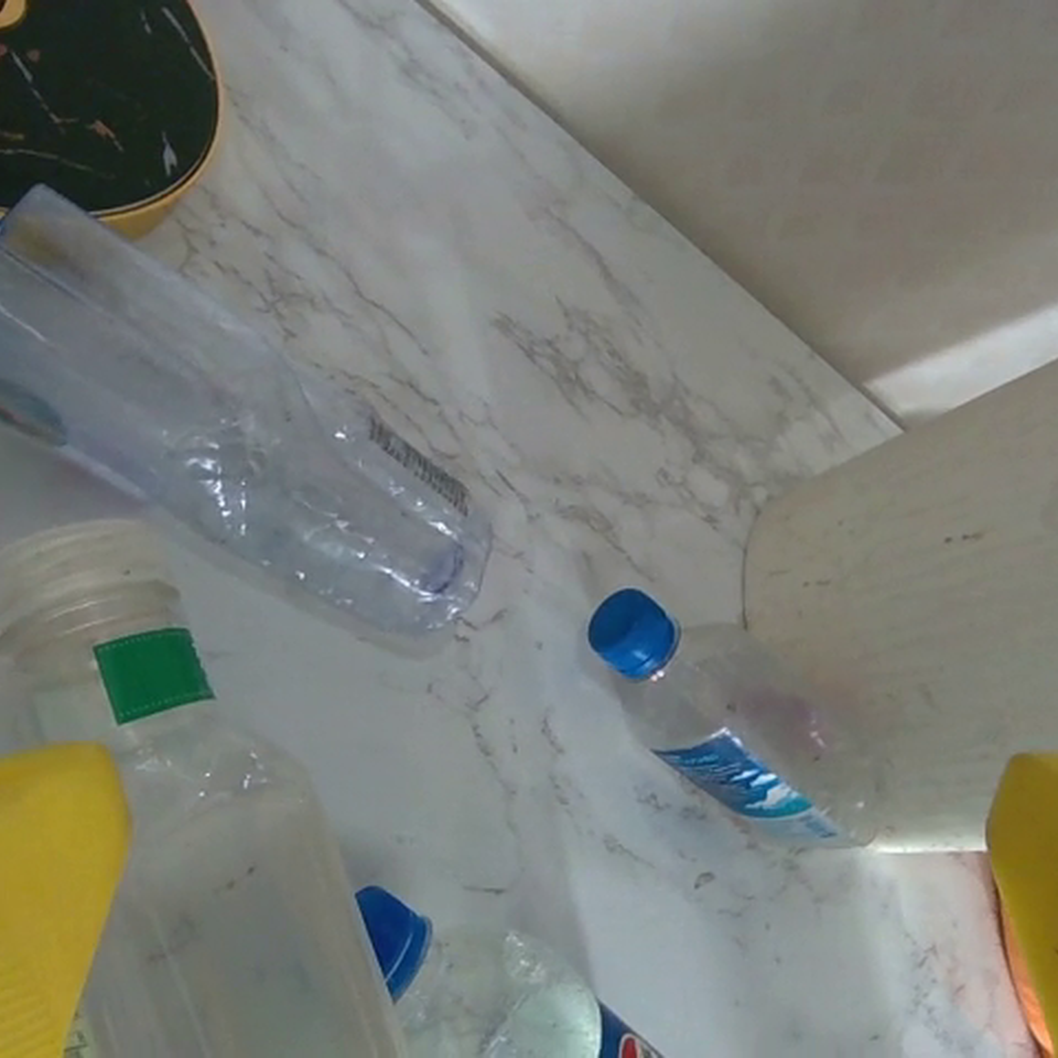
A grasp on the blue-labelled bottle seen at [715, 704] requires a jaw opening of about 0.07 m.
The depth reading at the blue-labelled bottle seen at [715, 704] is 0.33 m.
